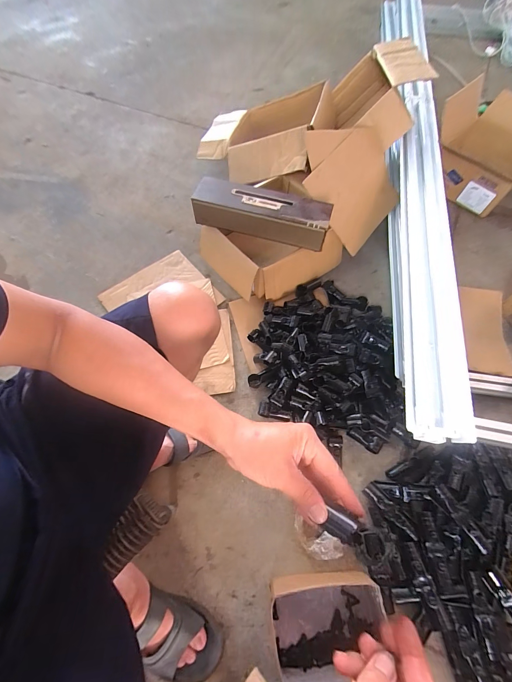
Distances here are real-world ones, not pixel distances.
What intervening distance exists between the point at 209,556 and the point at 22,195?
1.553 meters

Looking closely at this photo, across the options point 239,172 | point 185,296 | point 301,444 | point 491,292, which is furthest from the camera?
point 239,172

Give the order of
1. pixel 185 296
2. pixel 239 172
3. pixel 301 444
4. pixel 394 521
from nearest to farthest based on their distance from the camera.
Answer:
pixel 301 444
pixel 185 296
pixel 394 521
pixel 239 172

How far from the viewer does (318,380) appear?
724mm

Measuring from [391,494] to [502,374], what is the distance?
1.519ft

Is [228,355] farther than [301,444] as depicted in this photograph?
Yes

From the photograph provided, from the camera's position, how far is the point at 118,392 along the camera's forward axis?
34.1 centimetres

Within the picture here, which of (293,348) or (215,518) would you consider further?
(293,348)

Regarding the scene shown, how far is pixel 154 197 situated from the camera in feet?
3.860

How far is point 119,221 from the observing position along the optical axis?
114.3 cm

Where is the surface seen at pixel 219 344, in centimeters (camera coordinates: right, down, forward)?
(-10.5, 1.1, 83.3)

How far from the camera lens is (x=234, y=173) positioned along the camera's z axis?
1.186m

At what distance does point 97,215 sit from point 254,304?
0.771m

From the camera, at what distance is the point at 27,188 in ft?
4.196

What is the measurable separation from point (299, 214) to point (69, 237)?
0.898 m

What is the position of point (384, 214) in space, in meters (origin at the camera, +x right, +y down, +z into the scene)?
(0.420, -0.413, 0.948)

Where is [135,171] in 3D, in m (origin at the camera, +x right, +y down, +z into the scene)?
(-0.542, -0.762, 1.306)

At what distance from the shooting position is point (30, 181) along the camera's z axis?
129.8cm

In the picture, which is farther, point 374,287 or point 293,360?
point 374,287

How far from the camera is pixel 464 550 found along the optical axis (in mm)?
588

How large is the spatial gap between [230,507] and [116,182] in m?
1.378

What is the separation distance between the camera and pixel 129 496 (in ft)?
1.360

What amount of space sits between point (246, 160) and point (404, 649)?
1.299 meters
